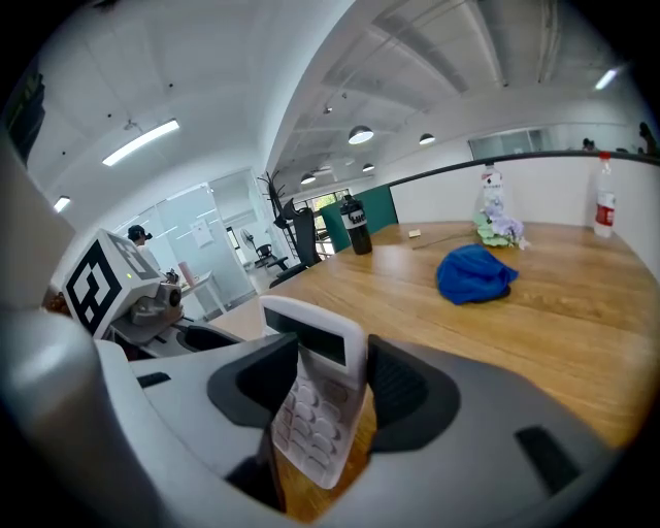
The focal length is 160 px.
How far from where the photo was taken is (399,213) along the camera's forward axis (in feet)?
2.538

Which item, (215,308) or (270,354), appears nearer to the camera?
(270,354)

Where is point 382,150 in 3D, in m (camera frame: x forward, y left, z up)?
(5.329, -2.040, 4.417)

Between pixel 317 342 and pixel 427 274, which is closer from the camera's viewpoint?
pixel 317 342

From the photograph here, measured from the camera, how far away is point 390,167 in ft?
18.393

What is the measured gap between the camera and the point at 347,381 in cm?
7.8

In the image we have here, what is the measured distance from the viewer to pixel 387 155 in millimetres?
5264

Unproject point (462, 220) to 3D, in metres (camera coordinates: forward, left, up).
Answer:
(0.514, -0.537, 0.161)

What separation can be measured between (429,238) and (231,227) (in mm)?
5434

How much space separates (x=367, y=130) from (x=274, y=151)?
1.700m

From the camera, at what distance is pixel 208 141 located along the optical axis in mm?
2116

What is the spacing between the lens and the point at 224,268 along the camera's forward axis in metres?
2.813

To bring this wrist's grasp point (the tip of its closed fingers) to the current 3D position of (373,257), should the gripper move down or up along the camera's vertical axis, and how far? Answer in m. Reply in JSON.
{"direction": "up", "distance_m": 0.060}

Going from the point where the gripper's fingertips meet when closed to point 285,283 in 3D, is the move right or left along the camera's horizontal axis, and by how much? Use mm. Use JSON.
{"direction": "left", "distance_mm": 163}

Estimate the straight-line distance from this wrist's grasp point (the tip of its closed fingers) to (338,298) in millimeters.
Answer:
243

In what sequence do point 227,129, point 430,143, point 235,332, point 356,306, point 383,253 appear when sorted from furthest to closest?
point 430,143 > point 227,129 > point 383,253 > point 235,332 > point 356,306

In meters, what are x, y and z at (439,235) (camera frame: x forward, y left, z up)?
(0.465, -0.371, 0.082)

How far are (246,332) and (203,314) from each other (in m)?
3.455

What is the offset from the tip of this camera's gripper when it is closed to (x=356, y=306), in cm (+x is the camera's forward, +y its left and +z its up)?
(19.1, -5.6, -4.1)

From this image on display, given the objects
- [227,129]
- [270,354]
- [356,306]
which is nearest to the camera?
[270,354]

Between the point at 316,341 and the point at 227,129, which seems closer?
the point at 316,341

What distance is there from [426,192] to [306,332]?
2.472ft

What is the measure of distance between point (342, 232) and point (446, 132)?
5.466 metres

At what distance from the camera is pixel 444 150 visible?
373.1 cm

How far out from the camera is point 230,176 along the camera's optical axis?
8.668 feet

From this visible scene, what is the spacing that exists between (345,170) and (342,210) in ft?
19.722

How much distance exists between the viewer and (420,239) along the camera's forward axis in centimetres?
49.3
